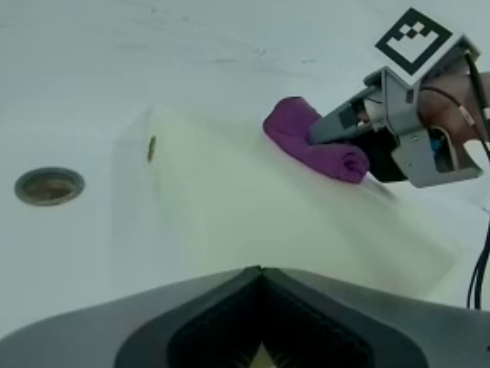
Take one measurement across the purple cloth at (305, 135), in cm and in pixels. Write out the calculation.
True size ~ 14.2 cm
Edge pixels: (275, 108), (359, 183)
Size in the image = sqrt((359 - 275)**2 + (183 - 108)**2) = 113 px
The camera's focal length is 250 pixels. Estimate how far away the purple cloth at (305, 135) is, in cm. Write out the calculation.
Distance = focal length * true size / size in the image = 250 * 14.2 / 113 = 31.4 cm
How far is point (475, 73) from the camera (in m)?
0.18
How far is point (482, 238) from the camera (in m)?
0.36
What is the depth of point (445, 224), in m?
0.38
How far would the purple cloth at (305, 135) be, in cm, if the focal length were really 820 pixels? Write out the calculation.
Distance = focal length * true size / size in the image = 820 * 14.2 / 113 = 103.0 cm
